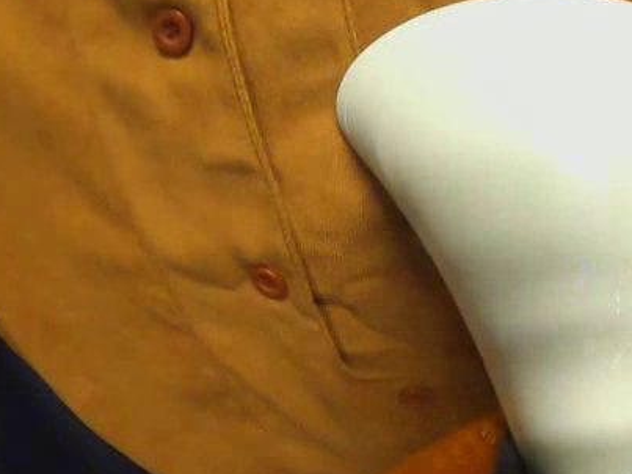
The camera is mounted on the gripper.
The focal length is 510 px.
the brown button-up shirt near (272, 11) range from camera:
0.128 m
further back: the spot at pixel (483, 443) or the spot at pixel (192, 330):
the spot at pixel (192, 330)
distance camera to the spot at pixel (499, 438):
0.123 m
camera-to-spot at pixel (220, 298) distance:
0.192 m
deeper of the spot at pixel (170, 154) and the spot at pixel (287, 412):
the spot at pixel (287, 412)
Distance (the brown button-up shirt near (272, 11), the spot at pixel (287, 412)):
0.175 m
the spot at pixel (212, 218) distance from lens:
0.171 m
